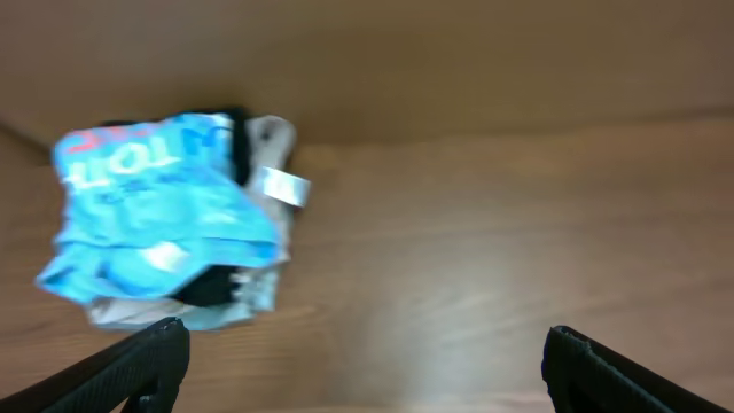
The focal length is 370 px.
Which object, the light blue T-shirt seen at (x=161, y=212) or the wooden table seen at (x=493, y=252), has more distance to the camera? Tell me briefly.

The farther one is the wooden table.

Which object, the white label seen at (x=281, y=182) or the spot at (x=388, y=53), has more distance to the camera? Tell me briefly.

The farther one is the white label seen at (x=281, y=182).

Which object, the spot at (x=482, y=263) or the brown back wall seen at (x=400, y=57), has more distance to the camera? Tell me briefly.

The farther one is the spot at (x=482, y=263).

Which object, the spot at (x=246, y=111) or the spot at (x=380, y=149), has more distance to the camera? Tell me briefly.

The farther one is the spot at (x=380, y=149).

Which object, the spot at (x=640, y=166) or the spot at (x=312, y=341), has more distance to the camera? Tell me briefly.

The farther one is the spot at (x=640, y=166).

